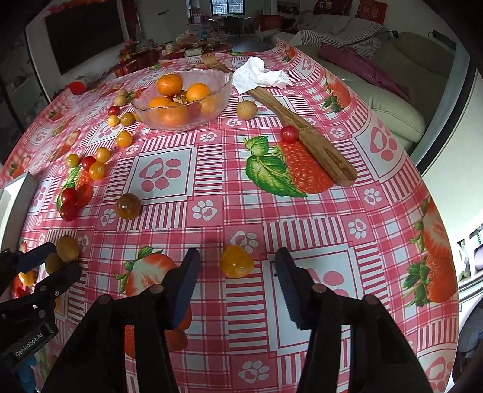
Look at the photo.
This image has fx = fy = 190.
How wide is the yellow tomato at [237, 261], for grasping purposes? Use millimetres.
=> 21 millimetres
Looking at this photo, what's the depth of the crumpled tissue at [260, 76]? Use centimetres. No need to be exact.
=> 24 centimetres
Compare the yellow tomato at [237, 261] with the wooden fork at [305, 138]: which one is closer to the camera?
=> the yellow tomato
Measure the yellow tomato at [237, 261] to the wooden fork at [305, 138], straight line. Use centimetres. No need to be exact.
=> 15 centimetres
